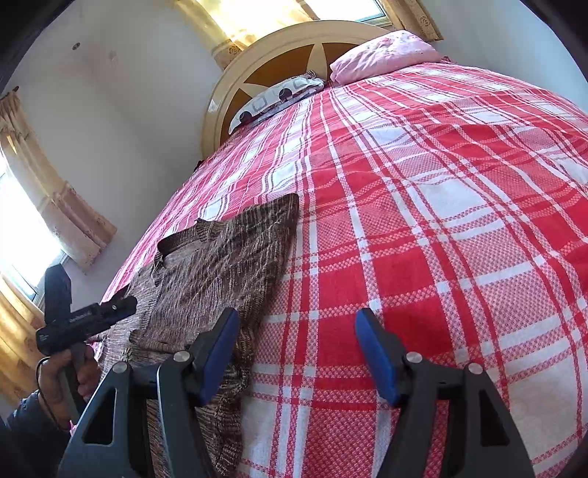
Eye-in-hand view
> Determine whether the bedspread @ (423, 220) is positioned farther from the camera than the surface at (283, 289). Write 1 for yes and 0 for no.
0
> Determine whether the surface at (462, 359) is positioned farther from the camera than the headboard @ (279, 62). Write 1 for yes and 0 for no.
0
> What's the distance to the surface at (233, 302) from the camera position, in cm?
16.7
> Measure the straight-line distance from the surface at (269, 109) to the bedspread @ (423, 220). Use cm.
129.1
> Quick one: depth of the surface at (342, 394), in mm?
86
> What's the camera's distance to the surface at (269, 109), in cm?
111.2
